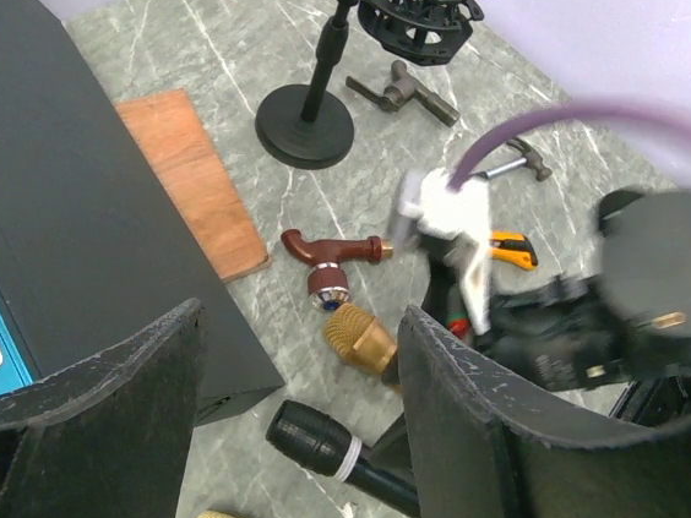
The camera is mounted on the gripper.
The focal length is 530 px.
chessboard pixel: Not in view
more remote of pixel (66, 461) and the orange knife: The orange knife
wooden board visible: Yes
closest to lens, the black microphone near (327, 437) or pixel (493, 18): The black microphone near (327, 437)
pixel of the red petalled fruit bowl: No red petalled fruit bowl visible
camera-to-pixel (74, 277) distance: 21.5 cm
